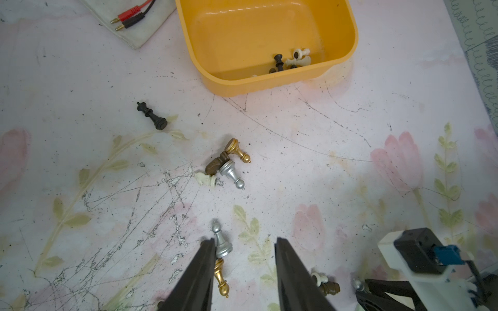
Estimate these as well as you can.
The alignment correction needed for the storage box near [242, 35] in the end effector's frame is 0.5 centimetres to the left and 11.9 centimetres up.
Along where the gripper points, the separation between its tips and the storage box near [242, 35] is 27.9 centimetres.
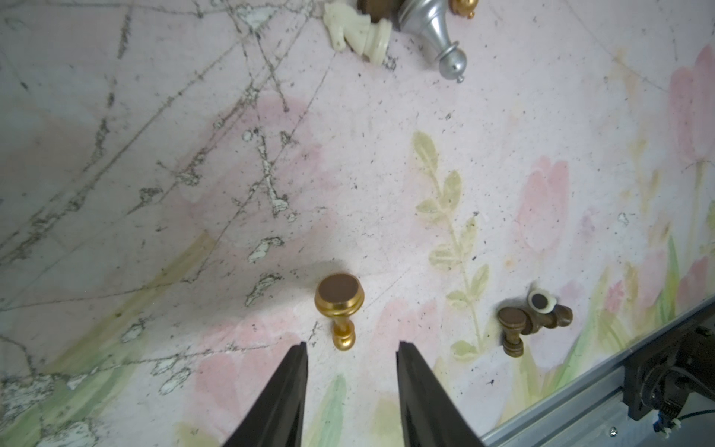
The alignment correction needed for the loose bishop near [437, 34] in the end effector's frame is 4.0 centimetres to the right and 10.7 centimetres up.
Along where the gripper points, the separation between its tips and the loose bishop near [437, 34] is 7.9 centimetres.
